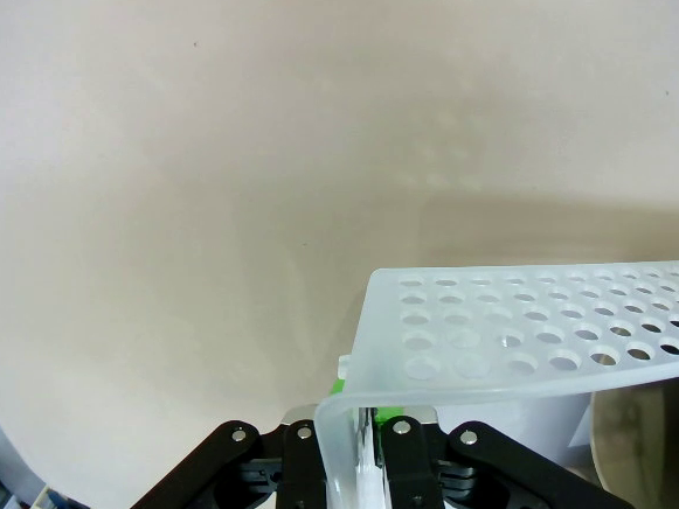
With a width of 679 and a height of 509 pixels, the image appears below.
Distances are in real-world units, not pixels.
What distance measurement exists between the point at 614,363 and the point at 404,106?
4.18 inches

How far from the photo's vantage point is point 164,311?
20.1cm

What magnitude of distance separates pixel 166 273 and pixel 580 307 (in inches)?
6.81

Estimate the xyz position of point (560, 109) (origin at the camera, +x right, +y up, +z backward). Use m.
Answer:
(0.079, 0.052, -0.132)

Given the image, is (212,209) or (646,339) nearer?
(646,339)

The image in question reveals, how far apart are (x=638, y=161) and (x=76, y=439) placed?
42.4cm

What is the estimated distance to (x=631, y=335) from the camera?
0.096 m

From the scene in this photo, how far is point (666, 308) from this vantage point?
106mm

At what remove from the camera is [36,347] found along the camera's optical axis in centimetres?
24.1

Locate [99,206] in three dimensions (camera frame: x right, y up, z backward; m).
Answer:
(-0.115, 0.023, -0.179)

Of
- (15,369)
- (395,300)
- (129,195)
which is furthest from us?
(15,369)

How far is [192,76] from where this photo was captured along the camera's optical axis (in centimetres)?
14.6

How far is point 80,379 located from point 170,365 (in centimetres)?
9.2

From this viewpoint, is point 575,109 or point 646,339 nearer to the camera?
point 646,339

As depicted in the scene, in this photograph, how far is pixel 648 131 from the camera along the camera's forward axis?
0.127 m

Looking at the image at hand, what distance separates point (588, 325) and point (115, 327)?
226mm

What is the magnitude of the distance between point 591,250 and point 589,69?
7.3cm

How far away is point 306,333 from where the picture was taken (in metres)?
0.191

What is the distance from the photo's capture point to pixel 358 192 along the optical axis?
15.8cm

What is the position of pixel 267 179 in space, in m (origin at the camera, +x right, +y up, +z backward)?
(-0.028, 0.029, -0.161)

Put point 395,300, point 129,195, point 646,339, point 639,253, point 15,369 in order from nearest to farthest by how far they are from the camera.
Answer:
point 646,339 < point 395,300 < point 639,253 < point 129,195 < point 15,369

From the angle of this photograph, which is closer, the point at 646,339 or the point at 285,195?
the point at 646,339

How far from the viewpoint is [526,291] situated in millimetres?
125
